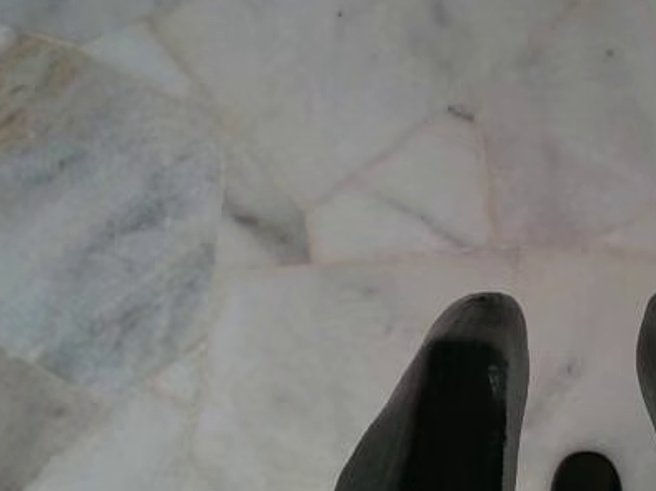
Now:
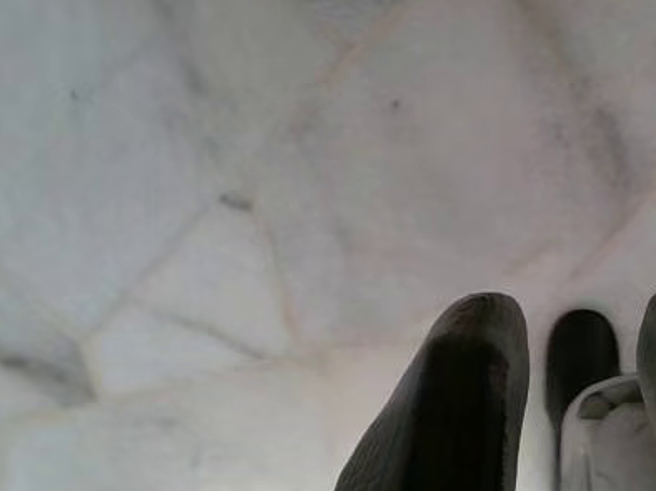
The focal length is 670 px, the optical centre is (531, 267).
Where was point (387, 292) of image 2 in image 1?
[583, 204]
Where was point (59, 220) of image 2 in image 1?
[306, 110]
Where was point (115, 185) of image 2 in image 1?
[359, 88]
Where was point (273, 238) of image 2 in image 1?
[489, 147]
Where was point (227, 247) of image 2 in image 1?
[447, 149]
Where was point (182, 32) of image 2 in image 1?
out of view
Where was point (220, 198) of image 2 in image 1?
[448, 109]
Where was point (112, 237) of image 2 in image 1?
[349, 129]
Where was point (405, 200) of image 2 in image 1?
[608, 130]
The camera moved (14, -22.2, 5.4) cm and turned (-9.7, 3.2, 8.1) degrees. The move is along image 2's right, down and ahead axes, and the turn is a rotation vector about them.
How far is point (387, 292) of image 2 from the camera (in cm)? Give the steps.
Match in image 1: (583, 204)
Lens distortion: small
Corrected for the turn = (583, 204) rotated by (9.7, -3.2, -8.1) degrees = (529, 83)
Disparity in y = 83 - 292 = -209 px
Pixels from centre = 83 - 267 = -184 px
Depth = (focal length · move down - pixels from centre · move ahead) / disparity = (670 · (-22.2) - (-184) · 5.4) / (-209) = (-14874 - (-993.6)) / (-209) = -13880.4 / (-209) = 66.4 cm
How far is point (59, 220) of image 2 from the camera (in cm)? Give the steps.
Match in image 1: (306, 110)
Lens distortion: small
Corrected for the turn = (306, 110) rotated by (9.7, -3.2, -8.1) degrees = (220, 19)
Disparity in y = 19 - 220 = -201 px
Pixels from centre = 19 - 267 = -248 px
Depth = (focal length · move down - pixels from centre · move ahead) / disparity = (670 · (-22.2) - (-248) · 5.4) / (-201) = (-14874 - (-1339.2)) / (-201) = -13534.8 / (-201) = 67.3 cm
